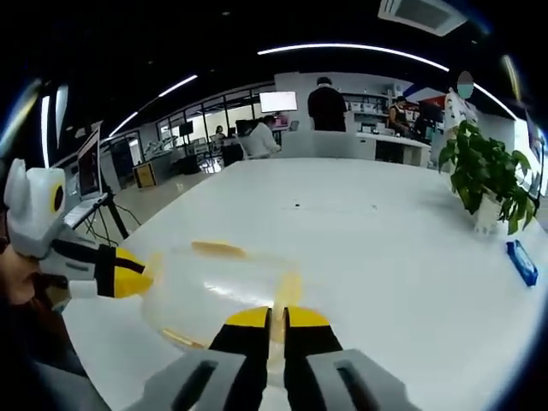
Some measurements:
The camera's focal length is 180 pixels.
**Question:** How far does the container seen at <214, 287> lie from the point of view of this shot, in millimeters?
**Answer:** 247 millimeters

**Question:** What is the depth value of the surface at <411, 196>, in millimeters?
**Answer:** 469 millimeters

**Question:** Checking: how far is the surface at <312, 209> from my camera right now, in millimeters?
**Answer:** 452 millimeters

**Question:** closer to camera: the surface at <241, 127> or the surface at <161, 276>?
**Answer:** the surface at <161, 276>

**Question:** Which is closest to the camera between the surface at <143, 342> and the surface at <198, 118>?
**Answer:** the surface at <143, 342>

**Question:** camera to the surface at <291, 146> distance pls
Give it in millimeters.
**Answer:** 974 millimeters

